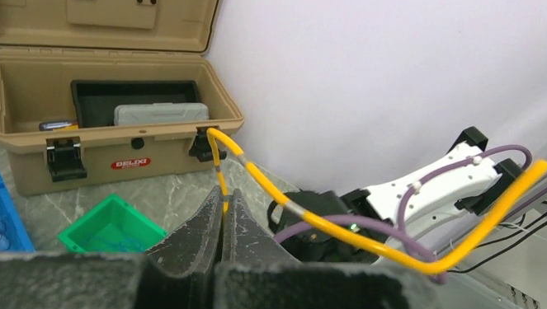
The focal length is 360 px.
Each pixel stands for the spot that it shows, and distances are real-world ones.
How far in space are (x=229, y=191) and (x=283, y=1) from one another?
0.43m

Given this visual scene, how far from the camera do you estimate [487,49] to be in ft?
2.12

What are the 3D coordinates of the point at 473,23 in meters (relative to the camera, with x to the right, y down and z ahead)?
(0.341, -0.224, 0.633)

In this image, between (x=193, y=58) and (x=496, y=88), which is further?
(x=193, y=58)

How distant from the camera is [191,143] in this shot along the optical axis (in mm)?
702

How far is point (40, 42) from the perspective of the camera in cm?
65.4

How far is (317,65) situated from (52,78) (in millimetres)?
552

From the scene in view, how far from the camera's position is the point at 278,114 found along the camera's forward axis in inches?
34.79

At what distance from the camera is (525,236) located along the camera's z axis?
2.647 ft

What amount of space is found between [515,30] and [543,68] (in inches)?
3.27

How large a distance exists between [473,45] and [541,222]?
45.3cm

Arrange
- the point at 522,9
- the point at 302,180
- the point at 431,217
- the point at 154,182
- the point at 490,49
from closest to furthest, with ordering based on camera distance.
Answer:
the point at 431,217 < the point at 522,9 < the point at 490,49 < the point at 154,182 < the point at 302,180

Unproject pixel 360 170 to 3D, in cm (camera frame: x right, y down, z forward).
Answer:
(20.6, 4.0, 87.8)

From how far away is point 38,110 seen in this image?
0.71 m

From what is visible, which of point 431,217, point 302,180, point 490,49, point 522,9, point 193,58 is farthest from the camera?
point 302,180

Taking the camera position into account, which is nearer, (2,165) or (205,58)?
(2,165)

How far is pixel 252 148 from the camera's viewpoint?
970 mm

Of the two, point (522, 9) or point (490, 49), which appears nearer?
point (522, 9)

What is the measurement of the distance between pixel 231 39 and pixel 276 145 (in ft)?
0.94

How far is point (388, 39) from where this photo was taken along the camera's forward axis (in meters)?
0.70

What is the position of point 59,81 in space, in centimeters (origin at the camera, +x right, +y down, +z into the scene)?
(-43.9, -15.1, 69.2)

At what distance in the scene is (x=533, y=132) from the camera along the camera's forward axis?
2.269ft

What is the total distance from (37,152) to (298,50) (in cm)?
54.1
